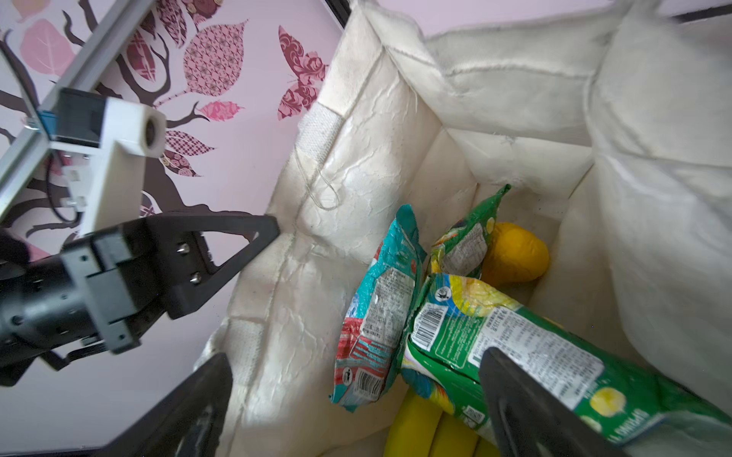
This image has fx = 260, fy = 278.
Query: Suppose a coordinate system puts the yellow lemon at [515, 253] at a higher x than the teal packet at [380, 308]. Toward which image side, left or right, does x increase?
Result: right
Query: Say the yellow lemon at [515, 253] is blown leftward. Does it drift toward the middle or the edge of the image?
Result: the middle
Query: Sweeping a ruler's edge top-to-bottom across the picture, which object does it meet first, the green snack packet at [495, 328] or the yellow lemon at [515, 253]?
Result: the yellow lemon
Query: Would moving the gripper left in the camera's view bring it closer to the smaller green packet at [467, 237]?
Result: no
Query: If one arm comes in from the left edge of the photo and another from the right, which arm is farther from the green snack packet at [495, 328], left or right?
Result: left
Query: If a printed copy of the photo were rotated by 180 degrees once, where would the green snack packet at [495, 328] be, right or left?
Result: left
